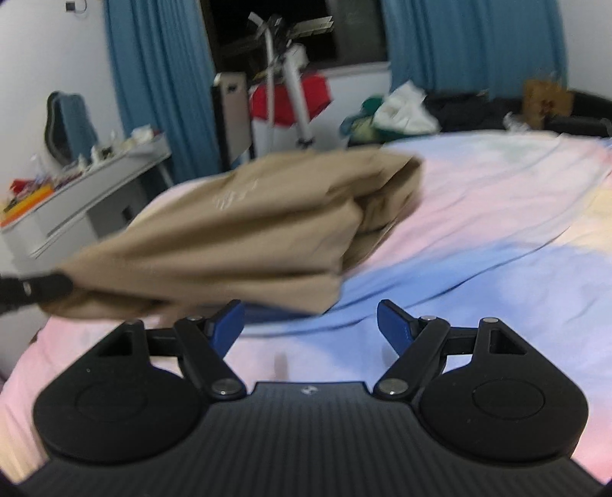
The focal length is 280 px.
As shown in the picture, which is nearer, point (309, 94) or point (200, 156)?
point (309, 94)

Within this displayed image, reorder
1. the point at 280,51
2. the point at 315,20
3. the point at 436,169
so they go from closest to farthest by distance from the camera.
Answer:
1. the point at 436,169
2. the point at 280,51
3. the point at 315,20

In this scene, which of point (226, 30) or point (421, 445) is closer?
point (421, 445)

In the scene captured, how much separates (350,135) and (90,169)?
142.7 cm

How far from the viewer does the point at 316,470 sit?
0.036 m

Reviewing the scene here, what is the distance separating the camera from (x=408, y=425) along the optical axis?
0.045m

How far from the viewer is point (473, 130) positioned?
39.68 inches

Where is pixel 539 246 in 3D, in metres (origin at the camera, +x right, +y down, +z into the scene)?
(0.273, 0.010, 0.256)

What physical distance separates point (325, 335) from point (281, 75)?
3.916ft

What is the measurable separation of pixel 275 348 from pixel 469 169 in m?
0.441

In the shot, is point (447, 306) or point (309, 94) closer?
point (447, 306)

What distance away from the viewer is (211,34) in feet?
4.804

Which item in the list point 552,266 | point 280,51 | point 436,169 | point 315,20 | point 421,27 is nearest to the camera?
point 552,266

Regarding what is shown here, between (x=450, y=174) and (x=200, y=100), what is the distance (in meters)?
1.645

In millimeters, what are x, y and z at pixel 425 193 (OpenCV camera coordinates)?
(174, -68, 406)

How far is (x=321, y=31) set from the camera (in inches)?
59.30

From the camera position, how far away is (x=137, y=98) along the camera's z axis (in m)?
1.521

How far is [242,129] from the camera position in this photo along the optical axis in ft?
3.785

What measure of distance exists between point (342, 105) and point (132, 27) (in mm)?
1590

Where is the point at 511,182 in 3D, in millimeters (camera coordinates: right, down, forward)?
(340, -95, 387)

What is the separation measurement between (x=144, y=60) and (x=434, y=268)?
2072mm

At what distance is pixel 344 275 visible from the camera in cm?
28.7

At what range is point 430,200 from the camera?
0.387 m
